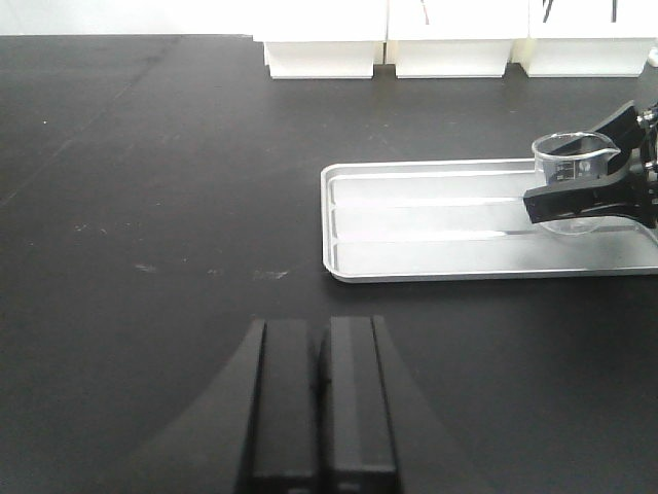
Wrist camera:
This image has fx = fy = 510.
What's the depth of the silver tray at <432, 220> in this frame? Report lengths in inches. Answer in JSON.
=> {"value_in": 15.2}
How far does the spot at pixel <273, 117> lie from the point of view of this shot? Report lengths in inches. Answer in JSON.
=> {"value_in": 21.8}
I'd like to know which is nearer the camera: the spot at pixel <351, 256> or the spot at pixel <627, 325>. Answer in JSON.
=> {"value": "spot at pixel <627, 325>"}
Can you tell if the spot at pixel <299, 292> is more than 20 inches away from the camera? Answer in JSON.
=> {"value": false}
